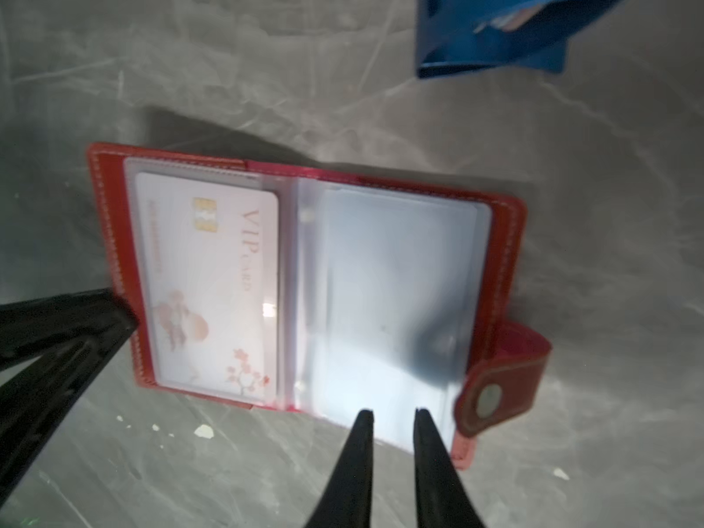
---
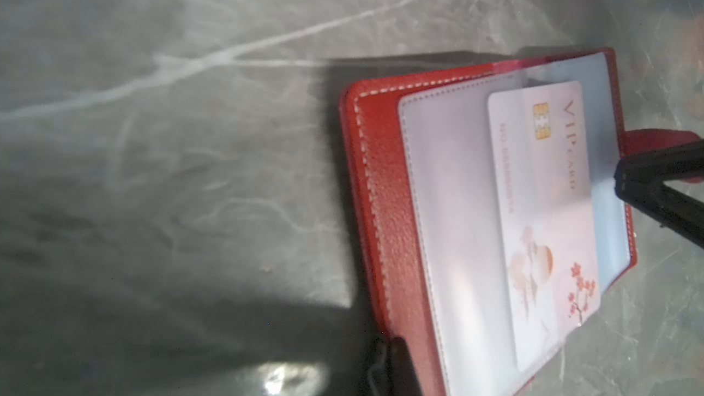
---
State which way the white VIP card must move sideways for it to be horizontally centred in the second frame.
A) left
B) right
A) left
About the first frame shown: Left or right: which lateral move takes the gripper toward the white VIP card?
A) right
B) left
B) left
